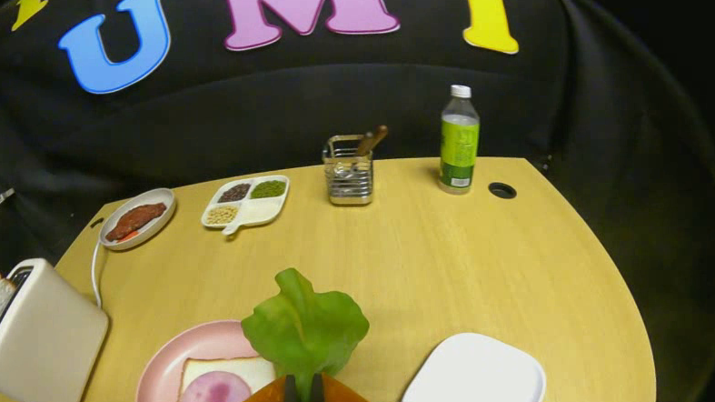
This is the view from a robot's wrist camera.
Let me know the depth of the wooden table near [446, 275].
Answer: 14 inches
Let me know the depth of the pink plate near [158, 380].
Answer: 8 inches
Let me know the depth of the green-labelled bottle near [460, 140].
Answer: 18 inches
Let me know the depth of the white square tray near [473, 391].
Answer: 8 inches
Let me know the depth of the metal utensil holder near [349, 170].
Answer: 19 inches
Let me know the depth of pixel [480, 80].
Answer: 26 inches
